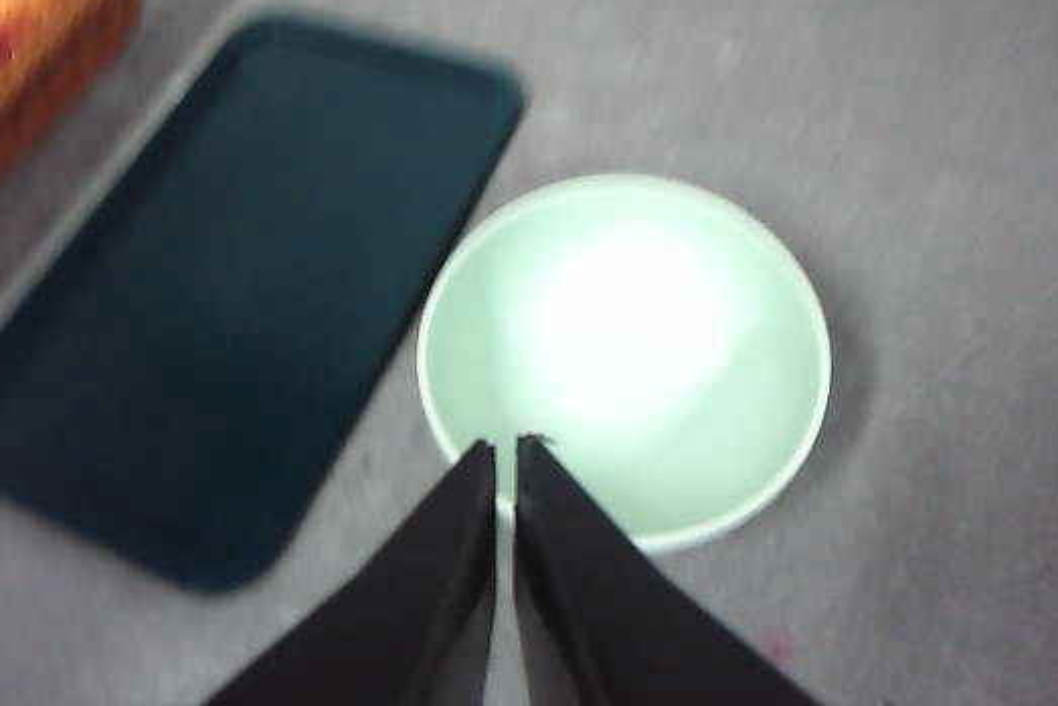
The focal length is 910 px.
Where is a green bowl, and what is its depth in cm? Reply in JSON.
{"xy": [622, 318], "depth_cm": 36.9}
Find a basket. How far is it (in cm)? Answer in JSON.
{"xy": [7, 100], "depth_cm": 39.5}
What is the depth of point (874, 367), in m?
0.35
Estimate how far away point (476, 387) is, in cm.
34.3
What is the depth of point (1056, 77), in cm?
41.0
